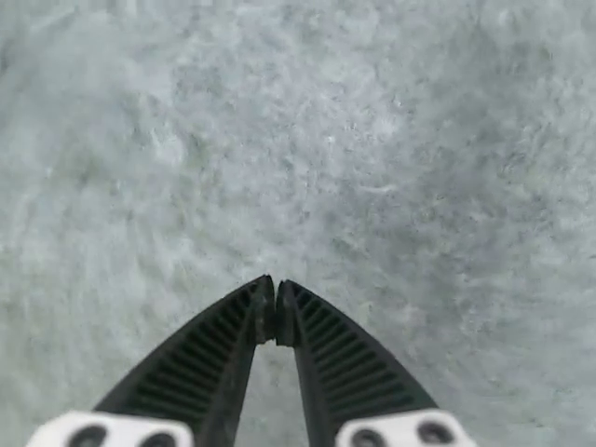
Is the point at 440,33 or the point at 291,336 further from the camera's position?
the point at 440,33

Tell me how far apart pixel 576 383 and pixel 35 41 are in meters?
0.30

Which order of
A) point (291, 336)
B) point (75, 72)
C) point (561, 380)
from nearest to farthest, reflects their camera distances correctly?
point (291, 336) → point (75, 72) → point (561, 380)

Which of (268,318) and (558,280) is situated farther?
(558,280)

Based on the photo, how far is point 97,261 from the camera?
7.05 inches

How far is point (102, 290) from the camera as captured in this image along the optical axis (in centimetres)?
18.1

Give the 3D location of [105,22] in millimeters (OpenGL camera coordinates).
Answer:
(-75, 79, -170)

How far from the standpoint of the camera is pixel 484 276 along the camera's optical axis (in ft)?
0.68

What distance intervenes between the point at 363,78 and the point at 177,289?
12.3 centimetres

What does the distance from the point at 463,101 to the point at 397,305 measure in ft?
0.33

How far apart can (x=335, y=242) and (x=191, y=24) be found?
0.11 m

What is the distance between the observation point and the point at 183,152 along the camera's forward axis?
17.9 centimetres

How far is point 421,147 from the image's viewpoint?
0.636 ft

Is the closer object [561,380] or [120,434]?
[120,434]

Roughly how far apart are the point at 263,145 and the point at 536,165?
13.2cm

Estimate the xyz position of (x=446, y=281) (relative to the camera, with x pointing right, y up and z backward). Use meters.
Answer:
(0.073, -0.030, -0.203)

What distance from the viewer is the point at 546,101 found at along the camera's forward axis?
0.663 ft

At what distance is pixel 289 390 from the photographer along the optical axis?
0.20 meters

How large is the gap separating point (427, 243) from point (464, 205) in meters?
0.03

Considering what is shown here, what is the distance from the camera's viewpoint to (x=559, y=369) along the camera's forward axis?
219 millimetres

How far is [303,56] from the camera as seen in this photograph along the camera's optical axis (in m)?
0.18

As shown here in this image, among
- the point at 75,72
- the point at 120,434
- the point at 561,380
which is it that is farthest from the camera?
the point at 561,380

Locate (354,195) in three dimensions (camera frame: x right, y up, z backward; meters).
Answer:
(0.028, 0.011, -0.191)
